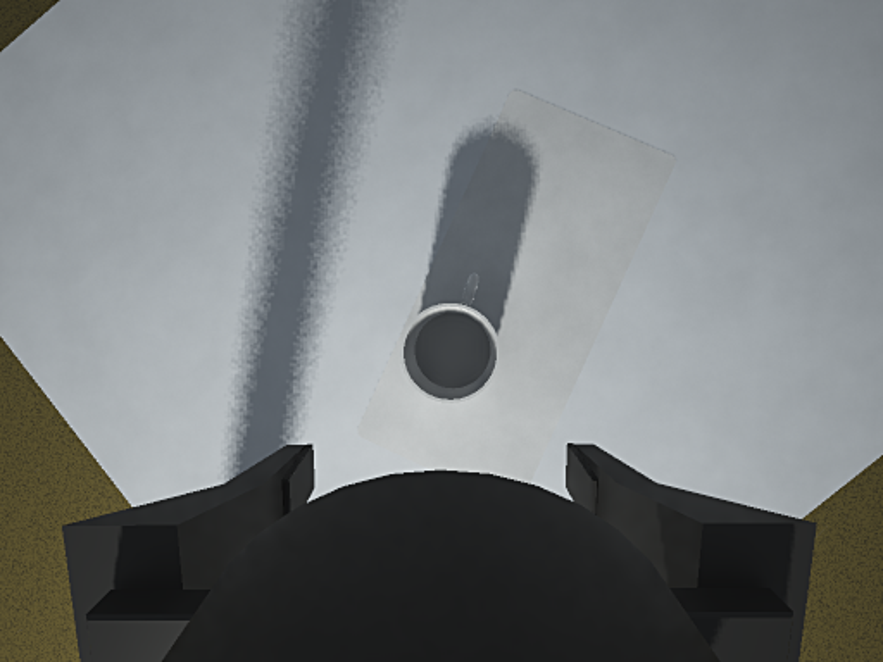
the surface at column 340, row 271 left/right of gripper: Left
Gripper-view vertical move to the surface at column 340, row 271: Up
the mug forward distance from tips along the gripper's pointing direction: 0.389 meters
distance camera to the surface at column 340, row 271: 0.544 meters
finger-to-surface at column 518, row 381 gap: 0.401 meters
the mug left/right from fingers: 0.012 meters to the right
